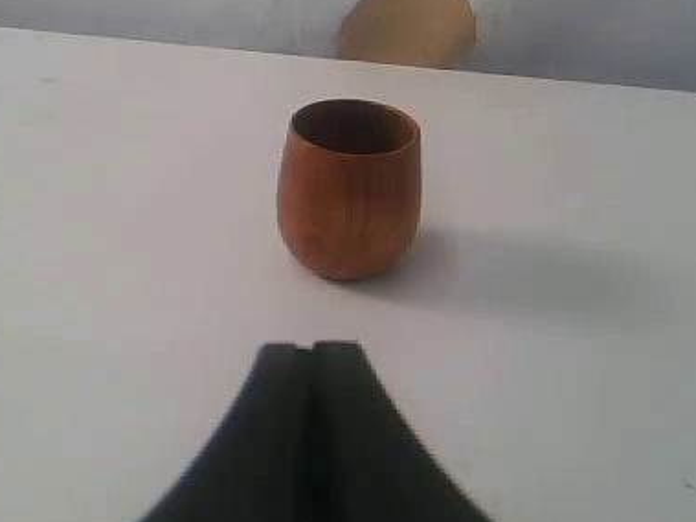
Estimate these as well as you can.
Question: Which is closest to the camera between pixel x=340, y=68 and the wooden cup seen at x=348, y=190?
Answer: wooden cup seen at x=348, y=190

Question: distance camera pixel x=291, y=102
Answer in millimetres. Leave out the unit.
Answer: 653

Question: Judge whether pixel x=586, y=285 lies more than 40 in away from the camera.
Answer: no

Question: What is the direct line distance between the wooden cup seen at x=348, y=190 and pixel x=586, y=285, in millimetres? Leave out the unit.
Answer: 144

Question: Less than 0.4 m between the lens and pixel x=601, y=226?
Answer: no

